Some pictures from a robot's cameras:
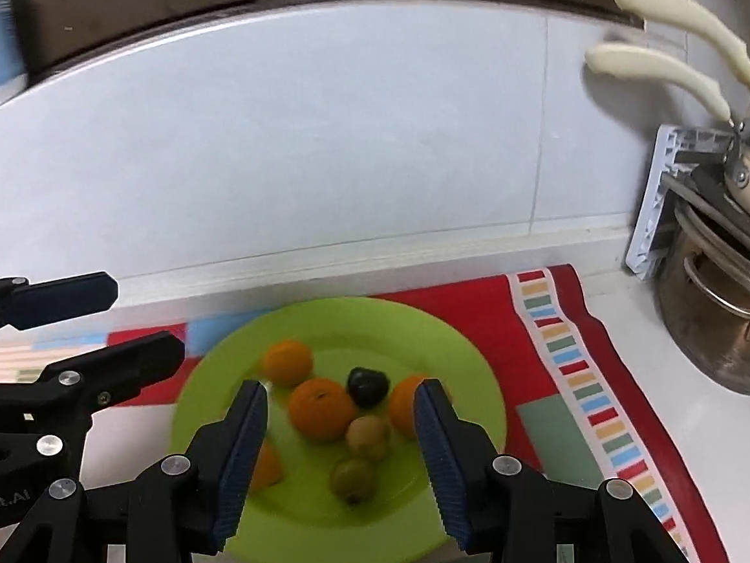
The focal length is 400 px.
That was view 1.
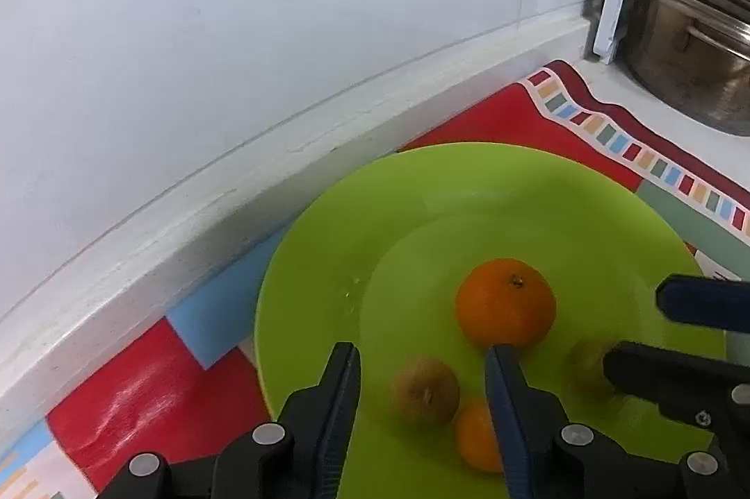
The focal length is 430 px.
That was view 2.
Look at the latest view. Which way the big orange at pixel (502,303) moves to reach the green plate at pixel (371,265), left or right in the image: left.
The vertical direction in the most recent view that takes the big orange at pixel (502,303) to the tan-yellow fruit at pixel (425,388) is down.
